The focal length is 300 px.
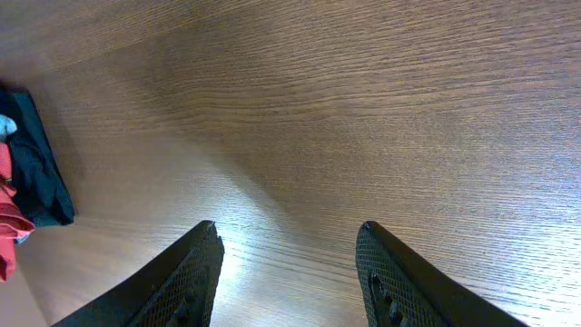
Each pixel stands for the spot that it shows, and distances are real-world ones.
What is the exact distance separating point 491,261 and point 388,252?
0.717 ft

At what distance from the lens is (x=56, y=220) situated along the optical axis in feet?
1.717

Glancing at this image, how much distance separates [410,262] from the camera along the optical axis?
0.215 ft

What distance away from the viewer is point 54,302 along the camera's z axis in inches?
30.05

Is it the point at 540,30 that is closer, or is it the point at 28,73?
the point at 540,30

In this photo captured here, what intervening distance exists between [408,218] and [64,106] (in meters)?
0.511

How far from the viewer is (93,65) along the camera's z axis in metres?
0.388

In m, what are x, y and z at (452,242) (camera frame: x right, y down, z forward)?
(0.135, 0.066, 0.241)

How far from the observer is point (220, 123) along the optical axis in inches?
12.50

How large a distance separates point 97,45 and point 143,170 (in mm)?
169

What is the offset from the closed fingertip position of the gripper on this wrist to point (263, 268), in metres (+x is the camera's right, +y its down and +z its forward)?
(-0.029, 0.092, 0.259)

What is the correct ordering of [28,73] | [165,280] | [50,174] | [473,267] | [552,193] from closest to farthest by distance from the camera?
[165,280] < [552,193] < [473,267] < [28,73] < [50,174]

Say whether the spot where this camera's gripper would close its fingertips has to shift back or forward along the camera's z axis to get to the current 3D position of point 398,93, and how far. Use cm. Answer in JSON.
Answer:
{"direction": "forward", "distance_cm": 13.1}

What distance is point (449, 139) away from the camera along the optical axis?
8.63 inches

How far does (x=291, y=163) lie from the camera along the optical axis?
29.1cm

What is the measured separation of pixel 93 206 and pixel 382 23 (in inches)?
20.90

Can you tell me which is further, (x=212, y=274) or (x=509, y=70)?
(x=509, y=70)

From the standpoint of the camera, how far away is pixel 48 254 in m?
0.679

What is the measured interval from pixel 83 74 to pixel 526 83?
49.3 centimetres

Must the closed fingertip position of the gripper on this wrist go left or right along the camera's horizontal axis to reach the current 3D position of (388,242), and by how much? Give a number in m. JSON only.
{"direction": "right", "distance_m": 0.026}

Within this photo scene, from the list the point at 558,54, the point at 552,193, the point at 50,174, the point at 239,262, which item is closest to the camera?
the point at 558,54

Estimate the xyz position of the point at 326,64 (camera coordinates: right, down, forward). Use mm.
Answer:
(32, -81, 245)

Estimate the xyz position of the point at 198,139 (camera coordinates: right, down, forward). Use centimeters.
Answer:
(-10.3, -2.6, 33.9)

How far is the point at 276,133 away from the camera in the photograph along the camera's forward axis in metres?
0.288

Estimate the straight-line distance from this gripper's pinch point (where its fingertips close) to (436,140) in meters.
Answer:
0.179

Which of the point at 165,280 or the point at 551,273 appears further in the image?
the point at 551,273

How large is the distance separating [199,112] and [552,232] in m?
0.327
